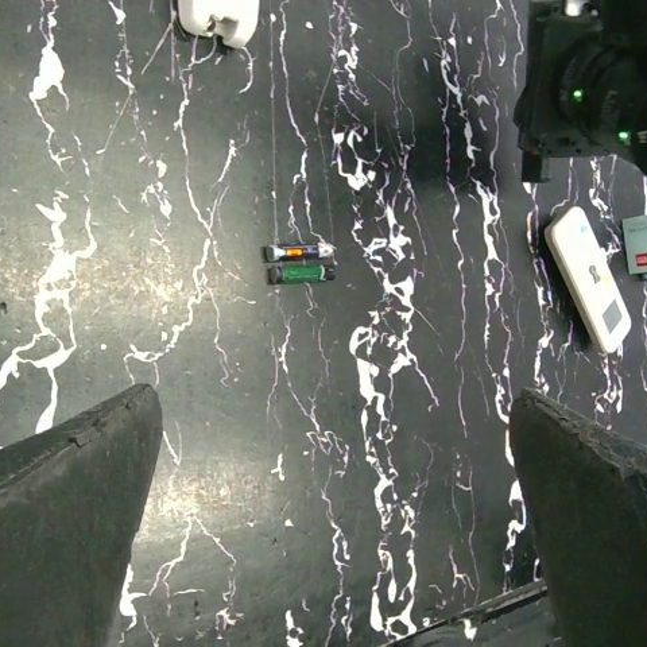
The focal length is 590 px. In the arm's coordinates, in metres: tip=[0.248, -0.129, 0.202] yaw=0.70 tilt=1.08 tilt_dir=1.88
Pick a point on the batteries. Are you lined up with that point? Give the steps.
Batteries: at (302, 274)
Where the gripper would land if lowered vertically: (124, 385)
Offset right in the picture ≈ 0.101 m
Offset up in the picture ≈ 0.067 m
Picture right, in the arm's axes = (cos(yaw), sin(yaw)) = (cos(0.70), sin(0.70)) = (0.765, 0.644)
Picture up, in the arm's axes = (-sin(yaw), cos(yaw)) = (-0.644, 0.765)
Move = offset right × picture right + offset up × picture up = 0.101 × (0.765, 0.644) + 0.067 × (-0.644, 0.765) = (0.034, 0.116) m
New position = tip + move = (0.248, -0.129) + (0.034, 0.116) = (0.282, -0.013) m
Length of the move = √(0.034² + 0.116²) = 0.121 m
Lined up (within 0.02 m)? 0.121 ≥ 0.02, so no
